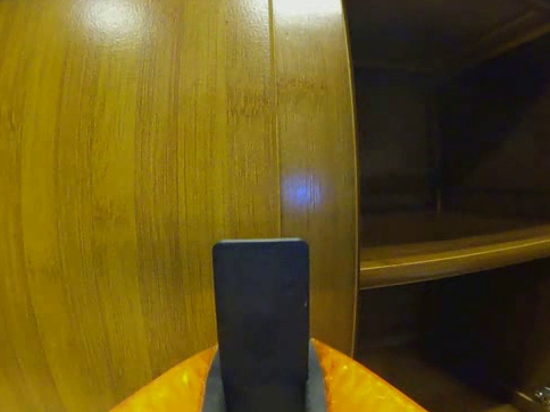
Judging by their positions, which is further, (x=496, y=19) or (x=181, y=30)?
(x=496, y=19)

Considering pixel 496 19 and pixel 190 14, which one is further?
pixel 496 19

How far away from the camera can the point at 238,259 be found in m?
0.120

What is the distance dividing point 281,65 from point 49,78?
0.381ft

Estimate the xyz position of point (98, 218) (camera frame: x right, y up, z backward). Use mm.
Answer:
(-81, -8, -154)

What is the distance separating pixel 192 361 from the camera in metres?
0.132

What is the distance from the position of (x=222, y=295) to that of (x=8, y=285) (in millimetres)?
129

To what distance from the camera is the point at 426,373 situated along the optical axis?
1.492 ft

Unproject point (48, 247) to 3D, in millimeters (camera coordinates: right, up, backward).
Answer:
(-110, -25, -153)

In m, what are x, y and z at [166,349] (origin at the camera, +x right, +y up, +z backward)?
(-0.052, -0.081, -0.161)

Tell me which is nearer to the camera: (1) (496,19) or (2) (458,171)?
(1) (496,19)

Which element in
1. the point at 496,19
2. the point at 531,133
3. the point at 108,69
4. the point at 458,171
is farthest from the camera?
the point at 458,171

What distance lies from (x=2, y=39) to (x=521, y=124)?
0.473 m

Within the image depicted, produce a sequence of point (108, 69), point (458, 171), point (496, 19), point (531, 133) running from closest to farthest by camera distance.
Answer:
point (108, 69), point (496, 19), point (531, 133), point (458, 171)

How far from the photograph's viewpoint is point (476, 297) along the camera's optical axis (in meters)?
0.431

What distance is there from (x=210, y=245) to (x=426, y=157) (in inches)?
18.41

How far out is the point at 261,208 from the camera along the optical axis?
163mm

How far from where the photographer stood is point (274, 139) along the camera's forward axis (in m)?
0.160

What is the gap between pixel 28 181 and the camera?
149 millimetres

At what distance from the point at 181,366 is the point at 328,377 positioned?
57 millimetres

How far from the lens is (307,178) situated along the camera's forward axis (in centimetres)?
16.2

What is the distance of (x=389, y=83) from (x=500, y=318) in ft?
1.337

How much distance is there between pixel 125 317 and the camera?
158mm
